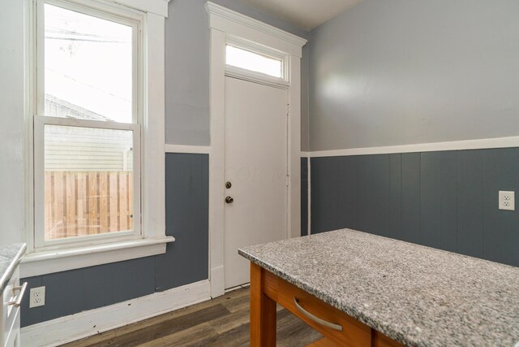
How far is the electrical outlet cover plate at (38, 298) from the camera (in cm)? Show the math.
Endpoints: (37, 287), (37, 307)
True size ≈ 13.1 cm
Size in pixels = 307 − 287 = 20 px
Focal length ≈ 260 px
Distance = focal length × true size ÷ size in pixels = 260 × 13.1 ÷ 20 = 170.3 cm
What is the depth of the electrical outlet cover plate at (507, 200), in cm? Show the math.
Endpoints: (506, 190), (506, 210)
True size ≈ 12.6 cm
Size in pixels = 210 − 190 = 20 px
Distance = focal length × true size ÷ size in pixels = 260 × 12.6 ÷ 20 = 163.8 cm
